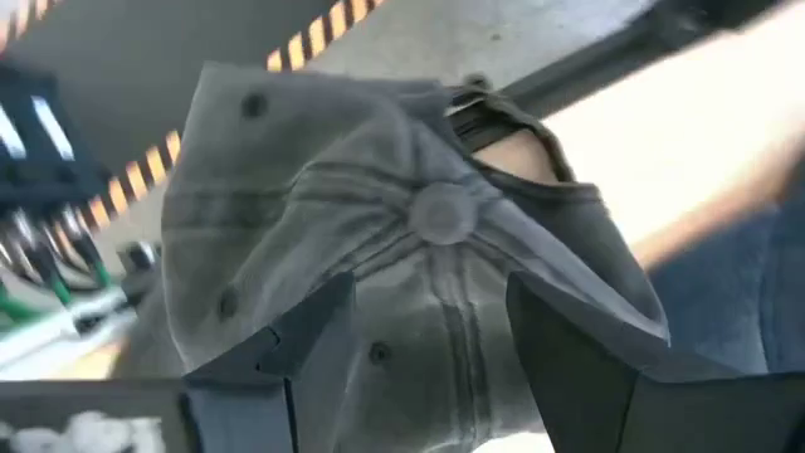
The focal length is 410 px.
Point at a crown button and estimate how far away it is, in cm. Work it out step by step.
Position in the image: (442, 214)
Edges: (411, 207), (475, 220)
Size in pixels = √((475 - 411)² + (220 - 207)²) = 65 px
True size ≈ 2.0 cm
Depth = focal length · true size / size in pixels = 410 · 2.0 / 65 = 12.6 cm
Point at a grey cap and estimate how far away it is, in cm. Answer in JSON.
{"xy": [428, 164], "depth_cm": 13.1}
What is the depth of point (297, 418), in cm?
6.3
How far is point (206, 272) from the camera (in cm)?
13.8
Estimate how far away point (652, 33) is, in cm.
17.5
